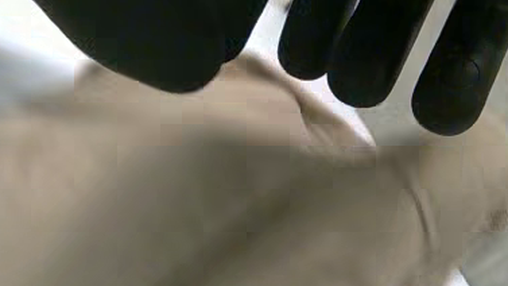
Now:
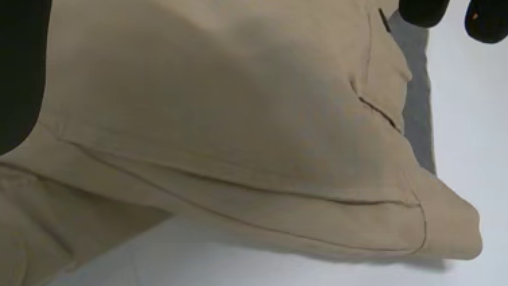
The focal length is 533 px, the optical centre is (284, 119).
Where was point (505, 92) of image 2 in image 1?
out of view
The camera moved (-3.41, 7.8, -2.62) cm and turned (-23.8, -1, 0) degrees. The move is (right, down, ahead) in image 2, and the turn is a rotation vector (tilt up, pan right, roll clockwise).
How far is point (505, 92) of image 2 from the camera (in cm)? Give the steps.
Match in image 1: out of view, so can't triangulate
Estimated depth ~ 54.0 cm
